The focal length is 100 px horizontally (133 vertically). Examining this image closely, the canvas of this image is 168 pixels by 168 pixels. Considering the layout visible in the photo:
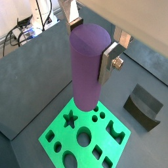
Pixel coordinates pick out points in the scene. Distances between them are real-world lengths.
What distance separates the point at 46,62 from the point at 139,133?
1.453 ft

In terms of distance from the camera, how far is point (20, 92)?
39.3 centimetres

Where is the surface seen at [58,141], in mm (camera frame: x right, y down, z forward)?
(-81, 144, 347)

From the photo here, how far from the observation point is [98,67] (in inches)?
4.80

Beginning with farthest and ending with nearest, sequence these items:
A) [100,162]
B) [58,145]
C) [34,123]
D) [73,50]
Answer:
[34,123]
[58,145]
[100,162]
[73,50]

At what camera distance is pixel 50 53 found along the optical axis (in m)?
0.453

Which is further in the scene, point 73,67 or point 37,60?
point 37,60

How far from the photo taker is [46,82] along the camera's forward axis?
1.474 feet

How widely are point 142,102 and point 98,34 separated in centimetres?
43.6

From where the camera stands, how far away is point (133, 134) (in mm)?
407

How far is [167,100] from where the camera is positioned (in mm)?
476

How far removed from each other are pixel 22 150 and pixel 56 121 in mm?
152

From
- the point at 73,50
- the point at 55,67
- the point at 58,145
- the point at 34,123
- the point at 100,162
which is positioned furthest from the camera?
the point at 55,67

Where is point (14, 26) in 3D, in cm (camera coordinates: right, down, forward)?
(-49.2, -31.6, 73.6)

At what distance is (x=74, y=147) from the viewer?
13.32 inches

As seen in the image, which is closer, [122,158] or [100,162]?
[100,162]

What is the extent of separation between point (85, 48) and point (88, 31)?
2.6 centimetres

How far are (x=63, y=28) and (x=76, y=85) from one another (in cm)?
39.5

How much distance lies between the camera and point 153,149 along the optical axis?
15.04 inches

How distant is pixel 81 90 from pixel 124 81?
1.431 ft

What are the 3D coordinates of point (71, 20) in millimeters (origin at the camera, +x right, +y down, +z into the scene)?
(-13, -62, 132)

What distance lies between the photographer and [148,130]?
0.408 m
